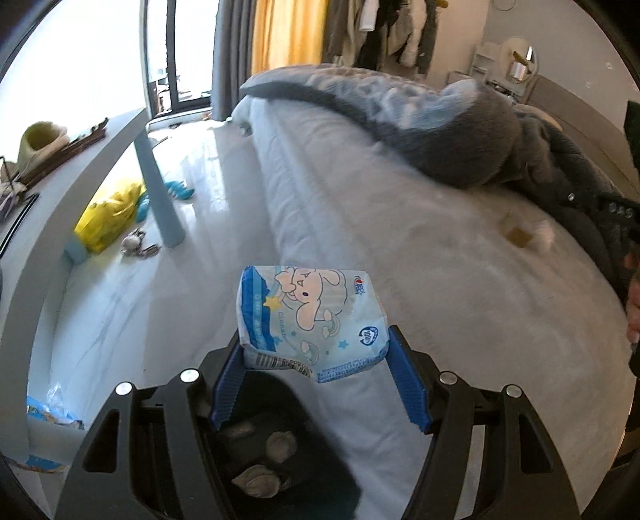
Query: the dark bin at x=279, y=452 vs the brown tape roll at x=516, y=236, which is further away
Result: dark bin
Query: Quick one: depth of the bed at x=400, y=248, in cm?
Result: 18.1
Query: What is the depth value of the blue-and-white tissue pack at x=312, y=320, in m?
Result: 0.116
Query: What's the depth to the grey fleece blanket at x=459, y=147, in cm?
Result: 19.5
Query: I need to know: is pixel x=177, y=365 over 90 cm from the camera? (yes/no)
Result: no
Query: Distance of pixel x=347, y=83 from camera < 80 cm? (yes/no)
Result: yes
